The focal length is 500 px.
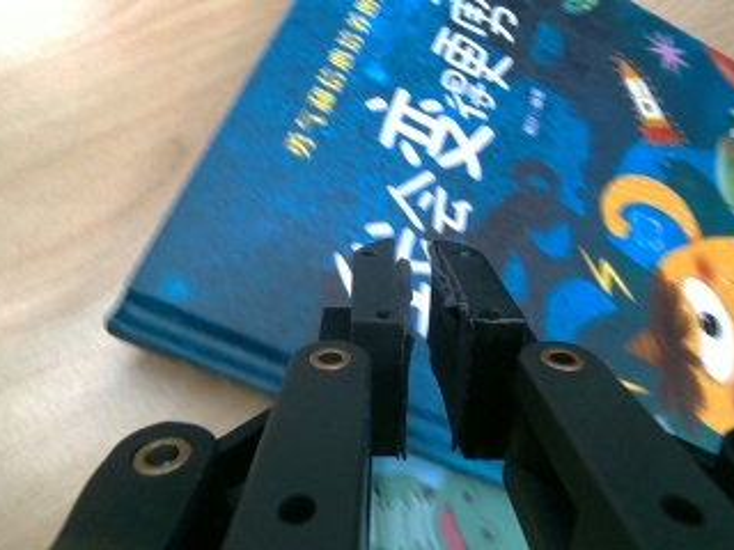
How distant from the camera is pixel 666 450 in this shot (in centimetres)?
5.5

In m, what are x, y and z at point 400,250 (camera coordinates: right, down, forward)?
(0.009, -0.007, 0.140)

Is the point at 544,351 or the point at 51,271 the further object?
the point at 51,271

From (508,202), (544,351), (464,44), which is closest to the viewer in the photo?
(544,351)

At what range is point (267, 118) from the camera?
14.3 cm

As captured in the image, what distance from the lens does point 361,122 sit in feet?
0.499

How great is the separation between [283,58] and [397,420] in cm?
11.9

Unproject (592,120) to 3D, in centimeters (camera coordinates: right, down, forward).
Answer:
(8.4, -5.8, 18.6)

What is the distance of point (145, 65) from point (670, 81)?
0.686 ft

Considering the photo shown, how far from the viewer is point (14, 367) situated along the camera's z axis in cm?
12.7

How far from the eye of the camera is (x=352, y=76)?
15.7cm

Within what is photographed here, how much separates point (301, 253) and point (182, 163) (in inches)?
2.38

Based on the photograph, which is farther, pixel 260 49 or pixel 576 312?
pixel 260 49

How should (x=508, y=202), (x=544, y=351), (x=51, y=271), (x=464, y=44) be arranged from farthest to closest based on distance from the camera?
(x=464, y=44)
(x=508, y=202)
(x=51, y=271)
(x=544, y=351)

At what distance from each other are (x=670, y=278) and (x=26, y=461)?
7.81 inches

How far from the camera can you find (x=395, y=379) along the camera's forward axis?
7.9 centimetres

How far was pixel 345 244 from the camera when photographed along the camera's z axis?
0.445 feet

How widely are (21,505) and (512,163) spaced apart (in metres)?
0.167

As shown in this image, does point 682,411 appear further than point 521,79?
No

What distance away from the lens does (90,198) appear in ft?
0.486

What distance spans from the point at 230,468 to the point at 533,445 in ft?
0.137

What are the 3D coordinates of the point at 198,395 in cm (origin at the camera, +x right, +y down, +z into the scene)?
(-4.7, 3.4, 13.8)

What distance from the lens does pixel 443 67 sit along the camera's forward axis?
172 millimetres
